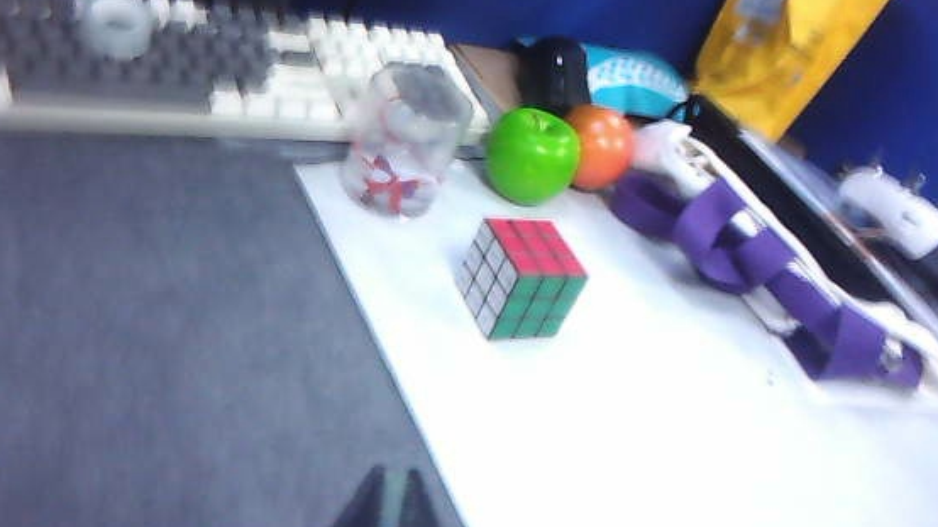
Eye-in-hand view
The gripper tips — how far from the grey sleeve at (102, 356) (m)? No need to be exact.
0.32 metres
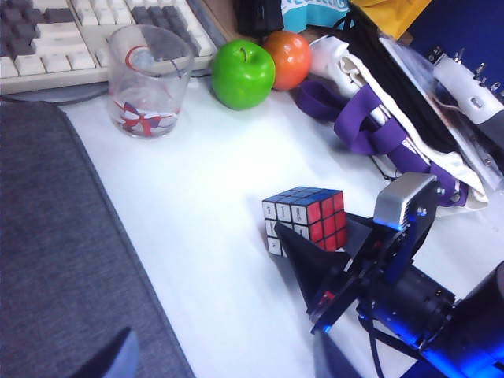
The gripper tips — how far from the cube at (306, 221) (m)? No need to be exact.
0.23 metres
